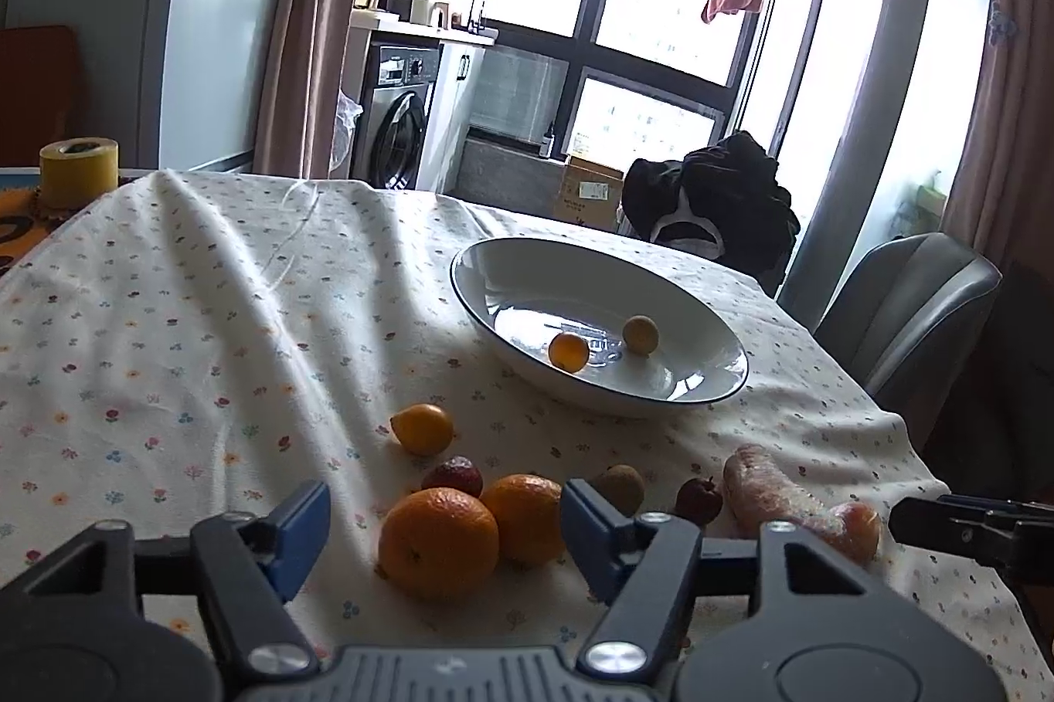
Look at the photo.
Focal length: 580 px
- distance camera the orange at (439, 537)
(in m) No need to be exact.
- 0.19 meters.
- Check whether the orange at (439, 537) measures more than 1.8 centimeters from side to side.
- Yes.
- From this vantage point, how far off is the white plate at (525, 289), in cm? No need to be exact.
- 42 centimeters.
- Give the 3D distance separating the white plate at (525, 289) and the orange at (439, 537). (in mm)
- 261 millimeters.
